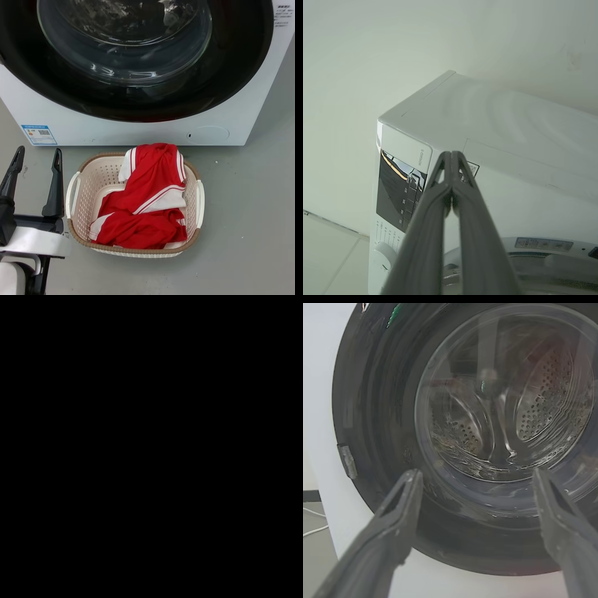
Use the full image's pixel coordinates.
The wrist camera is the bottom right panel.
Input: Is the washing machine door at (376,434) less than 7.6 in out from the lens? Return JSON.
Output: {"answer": false}
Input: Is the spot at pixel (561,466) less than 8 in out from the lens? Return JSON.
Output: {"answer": false}
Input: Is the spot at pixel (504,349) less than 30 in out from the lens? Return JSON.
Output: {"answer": true}
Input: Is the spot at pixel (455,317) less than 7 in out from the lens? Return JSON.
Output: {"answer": false}
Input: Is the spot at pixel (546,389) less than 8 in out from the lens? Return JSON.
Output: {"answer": false}
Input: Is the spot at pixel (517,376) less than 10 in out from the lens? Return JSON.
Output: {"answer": false}
